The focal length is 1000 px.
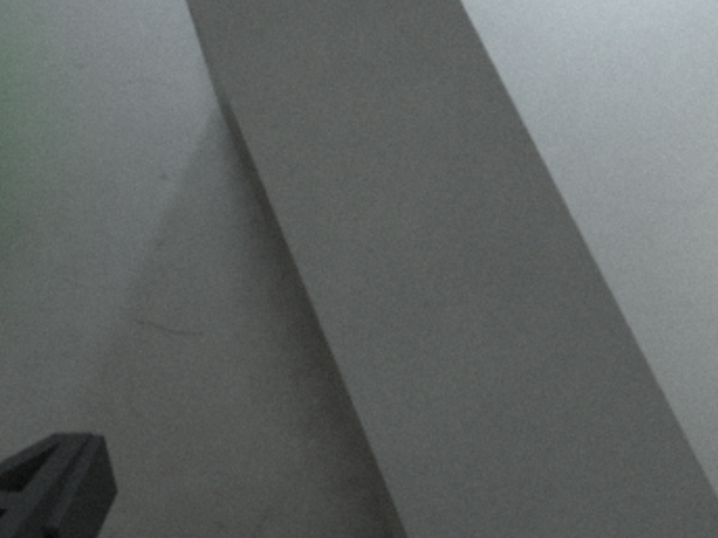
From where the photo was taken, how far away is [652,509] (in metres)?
0.14

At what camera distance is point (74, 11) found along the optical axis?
0.710ft

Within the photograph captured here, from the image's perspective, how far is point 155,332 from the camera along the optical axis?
0.613 feet

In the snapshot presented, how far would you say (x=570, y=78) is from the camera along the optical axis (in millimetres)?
206

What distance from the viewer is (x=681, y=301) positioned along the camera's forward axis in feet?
0.61

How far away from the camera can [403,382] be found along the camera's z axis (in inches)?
5.68

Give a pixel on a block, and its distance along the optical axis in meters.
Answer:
(447, 288), 0.150 meters

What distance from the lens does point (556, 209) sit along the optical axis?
6.09 inches
